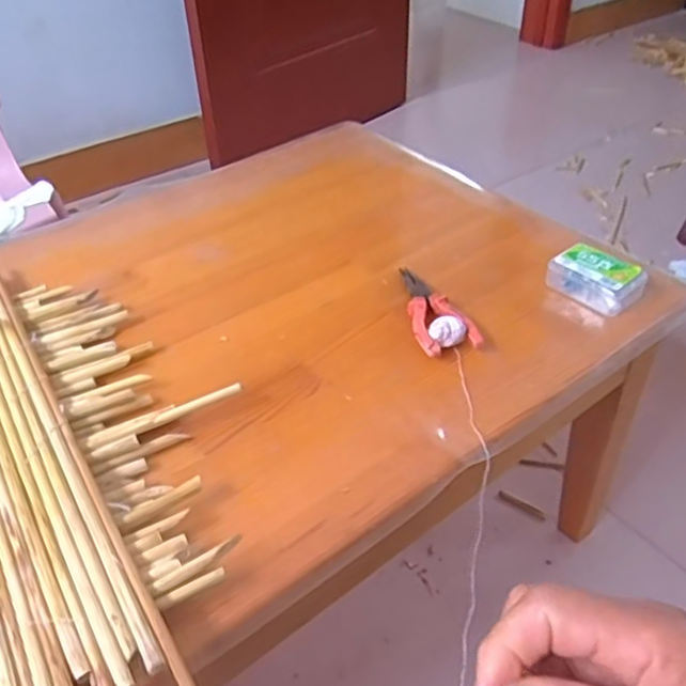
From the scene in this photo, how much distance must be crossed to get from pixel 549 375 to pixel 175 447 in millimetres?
341

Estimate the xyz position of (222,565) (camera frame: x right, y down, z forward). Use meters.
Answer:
(-0.084, 0.156, 0.480)

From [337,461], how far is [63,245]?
1.473 ft

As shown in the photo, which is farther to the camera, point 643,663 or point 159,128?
point 159,128

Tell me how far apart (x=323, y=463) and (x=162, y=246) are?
37.0cm

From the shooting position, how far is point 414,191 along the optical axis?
887 mm

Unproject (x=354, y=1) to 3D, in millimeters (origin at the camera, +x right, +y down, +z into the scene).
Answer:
(28, -838, 1686)

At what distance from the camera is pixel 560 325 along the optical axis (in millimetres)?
696

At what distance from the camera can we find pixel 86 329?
67.1 centimetres

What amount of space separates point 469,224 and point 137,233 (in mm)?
395

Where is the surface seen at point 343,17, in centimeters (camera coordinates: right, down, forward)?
(0.1, -80.3, 169.5)

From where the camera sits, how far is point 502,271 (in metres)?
0.76

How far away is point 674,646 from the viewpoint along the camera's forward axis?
20.9 centimetres

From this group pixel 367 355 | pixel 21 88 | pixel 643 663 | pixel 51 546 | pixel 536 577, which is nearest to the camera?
pixel 643 663

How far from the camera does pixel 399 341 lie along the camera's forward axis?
674mm

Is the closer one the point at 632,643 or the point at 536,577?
the point at 632,643

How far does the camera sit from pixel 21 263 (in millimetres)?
769

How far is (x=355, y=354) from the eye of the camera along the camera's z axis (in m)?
0.66

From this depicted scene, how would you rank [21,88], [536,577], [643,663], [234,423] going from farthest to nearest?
1. [21,88]
2. [536,577]
3. [234,423]
4. [643,663]

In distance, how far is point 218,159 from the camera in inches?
64.75

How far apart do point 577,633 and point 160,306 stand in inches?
22.73

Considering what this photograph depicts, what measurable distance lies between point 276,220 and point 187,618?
0.49m

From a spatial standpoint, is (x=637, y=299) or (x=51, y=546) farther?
(x=637, y=299)
